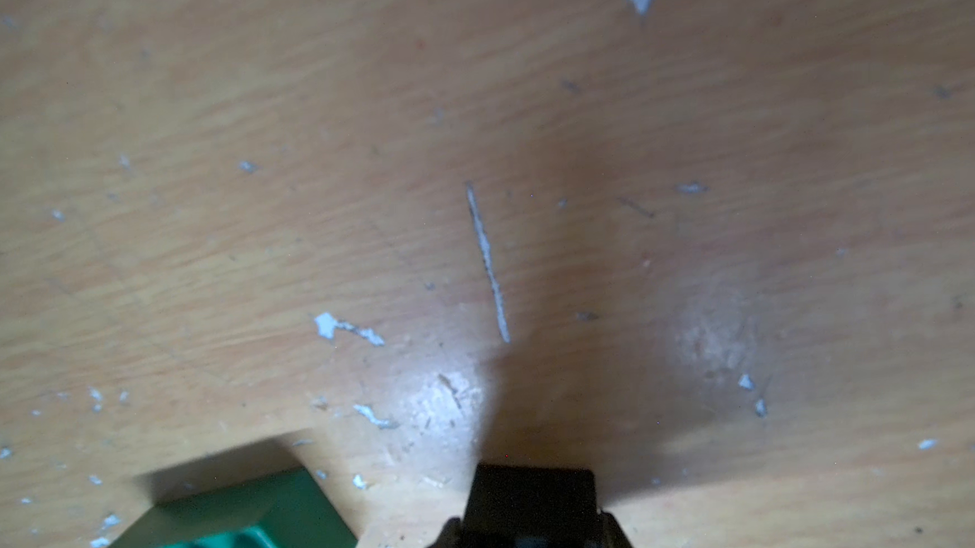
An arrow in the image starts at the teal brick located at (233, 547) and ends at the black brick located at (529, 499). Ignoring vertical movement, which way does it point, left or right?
Right.
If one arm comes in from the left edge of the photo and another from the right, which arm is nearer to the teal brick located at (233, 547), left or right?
Left.
